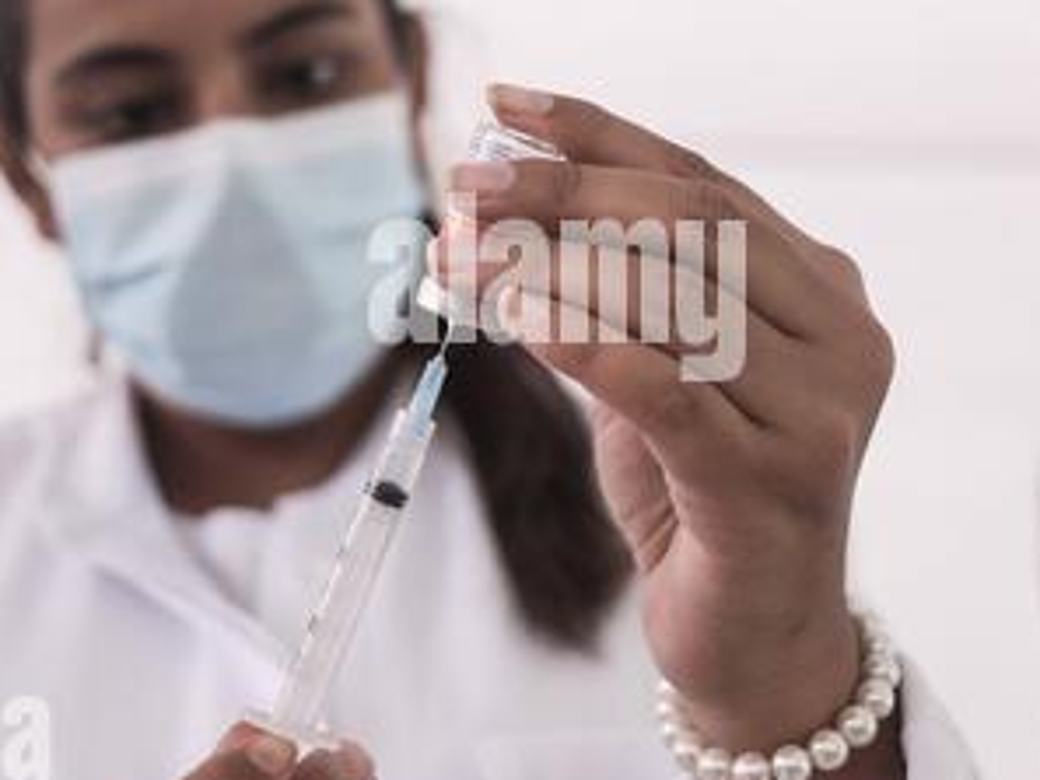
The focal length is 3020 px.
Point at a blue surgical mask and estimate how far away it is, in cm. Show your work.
Position in the image: (243, 253)
Edges: (82, 302), (425, 201)
Size in the image = sqrt((425 - 82)**2 + (302 - 201)**2) = 358 px
Physical size ~ 12.0 cm
Distance = focal length * physical size / size in the image = 3020 * 12.0 / 358 = 101.2 cm
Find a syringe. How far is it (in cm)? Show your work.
Position in the image: (355, 568)
Edges: (288, 736), (446, 341)
Size in the image = sqrt((446 - 288)**2 + (736 - 341)**2) = 425 px
Physical size ~ 10.8 cm
Distance = focal length * physical size / size in the image = 3020 * 10.8 / 425 = 76.7 cm
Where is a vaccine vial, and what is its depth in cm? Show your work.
Position in the image: (481, 152)
Edges: (449, 330), (512, 131)
Size in the image = sqrt((512 - 449)**2 + (330 - 131)**2) = 209 px
Physical size ~ 4.8 cm
Distance = focal length * physical size / size in the image = 3020 * 4.8 / 209 = 69.4 cm
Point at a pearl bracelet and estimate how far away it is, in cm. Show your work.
Position in the image: (793, 757)
Edges: (684, 771), (898, 683)
Size in the image = sqrt((898 - 684)**2 + (771 - 683)**2) = 231 px
Physical size ~ 5.8 cm
Distance = focal length * physical size / size in the image = 3020 * 5.8 / 231 = 75.8 cm
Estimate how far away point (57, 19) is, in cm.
101.9
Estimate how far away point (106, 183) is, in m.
1.011
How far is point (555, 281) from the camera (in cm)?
66.8
